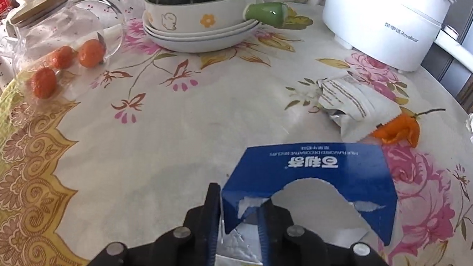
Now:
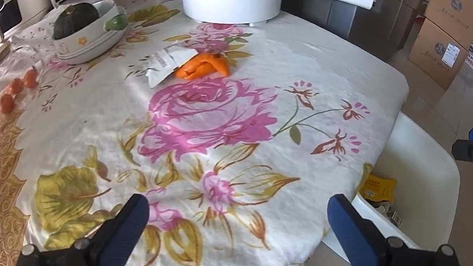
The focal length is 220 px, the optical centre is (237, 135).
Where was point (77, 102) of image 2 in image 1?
[198, 125]
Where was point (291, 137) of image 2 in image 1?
[462, 232]
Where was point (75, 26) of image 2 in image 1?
out of view
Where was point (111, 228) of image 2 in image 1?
on the gripper
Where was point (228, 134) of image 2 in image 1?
[430, 230]
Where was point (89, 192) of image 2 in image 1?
out of view
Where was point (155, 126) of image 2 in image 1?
hidden
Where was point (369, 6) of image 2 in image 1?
out of view
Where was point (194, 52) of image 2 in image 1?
[398, 109]
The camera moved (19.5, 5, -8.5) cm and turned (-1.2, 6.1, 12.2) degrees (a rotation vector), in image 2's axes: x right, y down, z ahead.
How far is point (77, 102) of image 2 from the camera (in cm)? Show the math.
Match in image 1: (198, 125)
Lens distortion: too large to triangulate
Depth ≈ 27.7 cm
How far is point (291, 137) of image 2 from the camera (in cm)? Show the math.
Match in image 1: (462, 232)
Lens distortion: too large to triangulate
Depth ≈ 23.7 cm
